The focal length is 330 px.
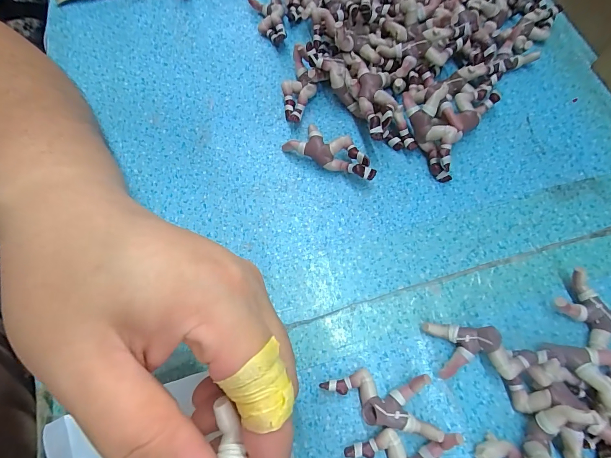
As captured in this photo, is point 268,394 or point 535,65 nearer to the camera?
point 268,394

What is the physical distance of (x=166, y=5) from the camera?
0.30 meters

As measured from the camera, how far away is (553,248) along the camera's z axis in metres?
0.20

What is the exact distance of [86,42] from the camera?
0.29 metres

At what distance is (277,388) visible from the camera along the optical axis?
0.327 feet

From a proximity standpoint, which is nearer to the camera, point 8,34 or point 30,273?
point 30,273

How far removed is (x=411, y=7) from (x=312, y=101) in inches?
3.44

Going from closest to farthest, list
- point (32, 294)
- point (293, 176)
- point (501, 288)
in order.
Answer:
point (32, 294), point (501, 288), point (293, 176)

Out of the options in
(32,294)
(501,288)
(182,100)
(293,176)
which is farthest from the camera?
(182,100)

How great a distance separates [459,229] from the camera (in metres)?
0.21

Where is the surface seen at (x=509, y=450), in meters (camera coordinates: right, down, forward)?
(0.098, 0.107, 0.157)

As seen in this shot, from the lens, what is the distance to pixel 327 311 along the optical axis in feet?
0.63

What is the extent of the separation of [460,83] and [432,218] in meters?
0.10

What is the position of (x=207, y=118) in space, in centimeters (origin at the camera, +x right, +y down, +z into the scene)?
(-7.4, -8.3, 24.7)

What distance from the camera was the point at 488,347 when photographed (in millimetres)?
168

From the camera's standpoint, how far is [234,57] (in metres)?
0.27

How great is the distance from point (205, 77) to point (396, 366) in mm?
253

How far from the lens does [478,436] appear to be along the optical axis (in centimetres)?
16.5

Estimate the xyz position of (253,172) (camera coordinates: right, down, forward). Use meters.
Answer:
(-0.036, -0.040, 0.228)

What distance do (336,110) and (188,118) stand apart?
11.2cm

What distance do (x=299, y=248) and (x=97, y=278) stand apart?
126mm

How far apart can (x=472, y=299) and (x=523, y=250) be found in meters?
0.05
